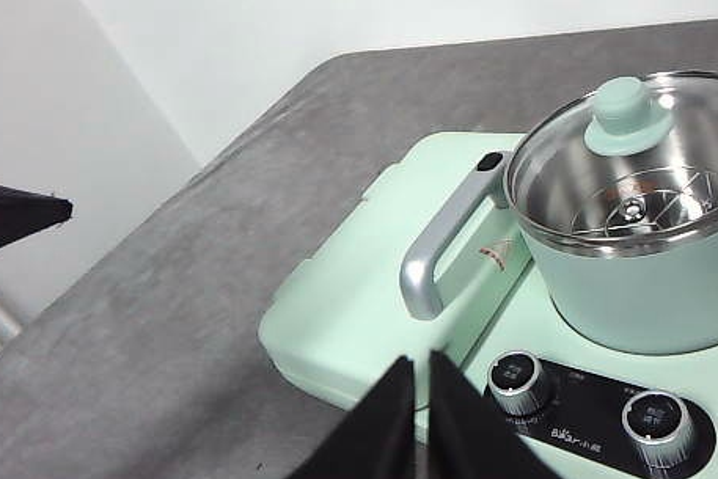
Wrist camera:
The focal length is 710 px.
Does the lid need moving right or left to be centred horizontally in the frame?
Answer: Left.
Which way along the image's horizontal axis does the lid need to go to meet the protruding handle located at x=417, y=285? Reply with left or right.
Answer: Left.
To bring the protruding handle over to the lid, does the robot need to move it down or up in the image?
Answer: Up.
